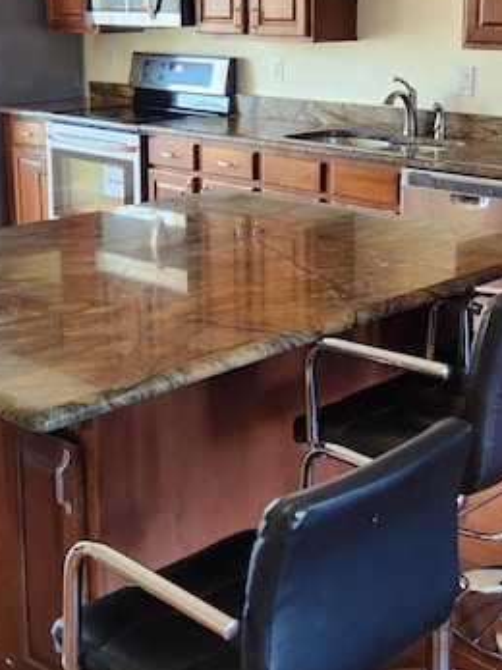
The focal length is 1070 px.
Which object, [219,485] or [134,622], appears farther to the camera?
[219,485]

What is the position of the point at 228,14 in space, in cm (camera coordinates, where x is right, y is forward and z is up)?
(-10, 464, 143)

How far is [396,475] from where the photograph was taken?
50.7 inches

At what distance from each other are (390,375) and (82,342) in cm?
106

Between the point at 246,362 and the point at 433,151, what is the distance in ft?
8.11

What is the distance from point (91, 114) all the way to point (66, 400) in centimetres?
387

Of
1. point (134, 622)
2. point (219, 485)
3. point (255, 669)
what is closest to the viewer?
point (255, 669)

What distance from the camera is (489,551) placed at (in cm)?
299

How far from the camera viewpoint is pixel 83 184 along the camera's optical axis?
5190 mm

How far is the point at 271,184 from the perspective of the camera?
435 centimetres

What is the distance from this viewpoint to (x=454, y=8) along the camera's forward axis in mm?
4185

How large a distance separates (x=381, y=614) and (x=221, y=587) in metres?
0.32

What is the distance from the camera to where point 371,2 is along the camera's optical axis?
14.6 feet

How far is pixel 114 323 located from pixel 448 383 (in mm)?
792

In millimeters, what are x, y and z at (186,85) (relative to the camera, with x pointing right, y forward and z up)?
(-327, 5286, 1259)

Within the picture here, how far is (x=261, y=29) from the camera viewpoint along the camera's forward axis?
14.9ft

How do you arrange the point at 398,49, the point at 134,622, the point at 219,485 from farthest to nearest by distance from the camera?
the point at 398,49 → the point at 219,485 → the point at 134,622

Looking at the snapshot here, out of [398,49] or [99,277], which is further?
[398,49]

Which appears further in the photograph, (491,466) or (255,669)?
(491,466)

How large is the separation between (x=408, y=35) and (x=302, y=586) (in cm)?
354

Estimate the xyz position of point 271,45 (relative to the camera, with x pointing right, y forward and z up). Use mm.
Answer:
(97, 4941, 1372)

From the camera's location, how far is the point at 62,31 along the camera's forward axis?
5679 mm

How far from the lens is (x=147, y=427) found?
1980 millimetres
